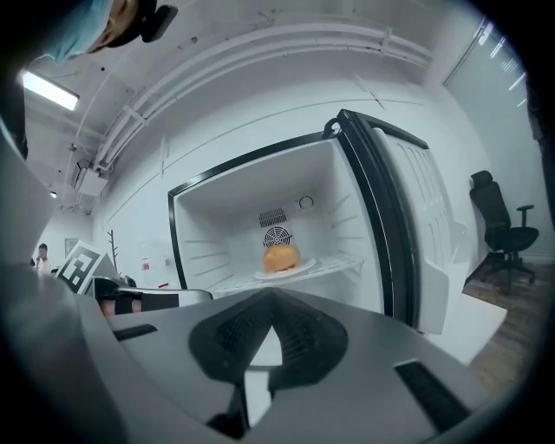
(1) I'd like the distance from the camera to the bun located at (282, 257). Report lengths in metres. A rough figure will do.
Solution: Around 0.29m.
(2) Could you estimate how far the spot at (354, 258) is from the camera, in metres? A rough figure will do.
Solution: Maybe 0.25m.
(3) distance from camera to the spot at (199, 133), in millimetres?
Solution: About 1097mm.
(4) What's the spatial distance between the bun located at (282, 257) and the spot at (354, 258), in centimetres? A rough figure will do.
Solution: roughly 16cm
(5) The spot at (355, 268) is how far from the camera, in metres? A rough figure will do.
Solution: That's 0.26m.
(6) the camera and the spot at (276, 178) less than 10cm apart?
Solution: No
